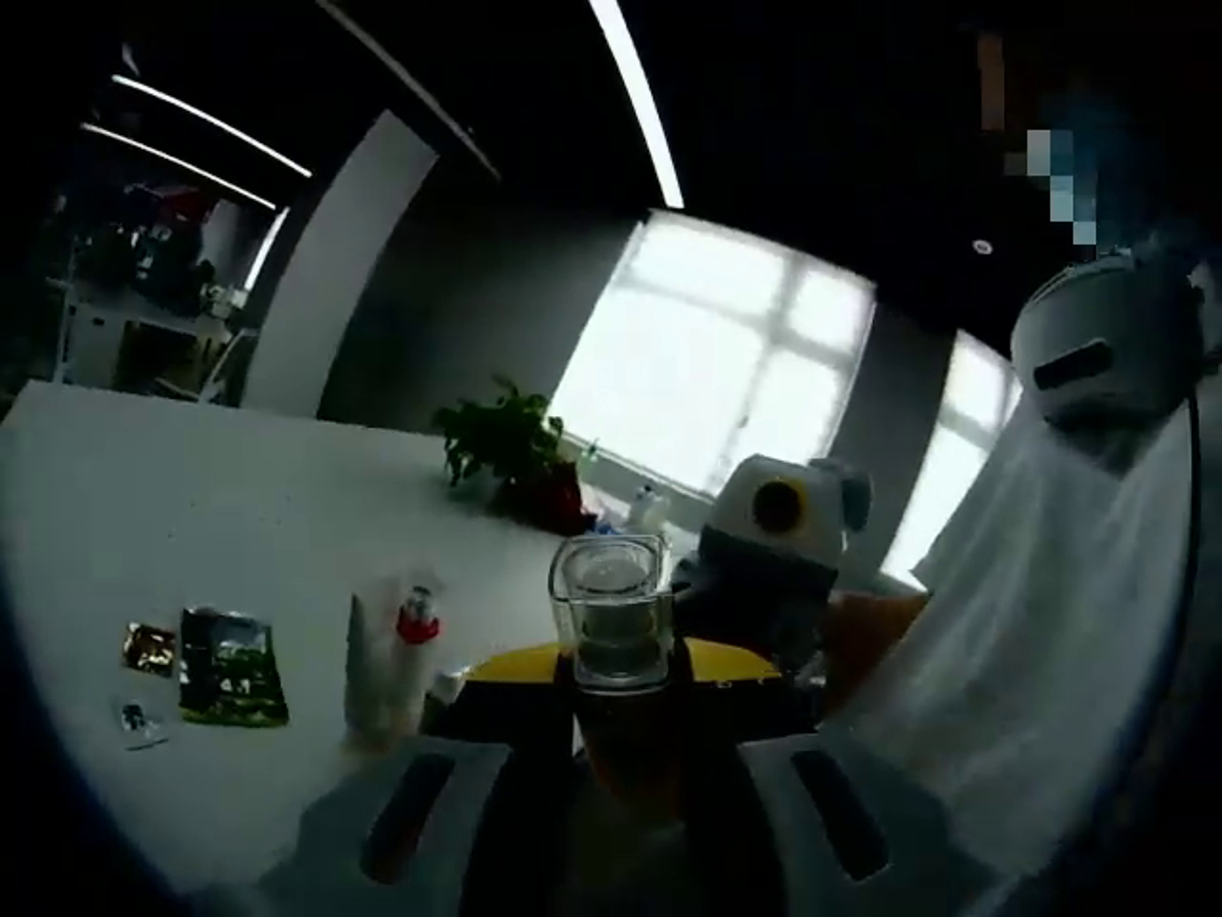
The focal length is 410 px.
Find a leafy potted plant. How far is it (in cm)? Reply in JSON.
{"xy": [506, 438], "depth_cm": 103.9}
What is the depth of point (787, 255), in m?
2.372
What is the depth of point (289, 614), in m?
0.333
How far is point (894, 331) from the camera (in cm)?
213.1
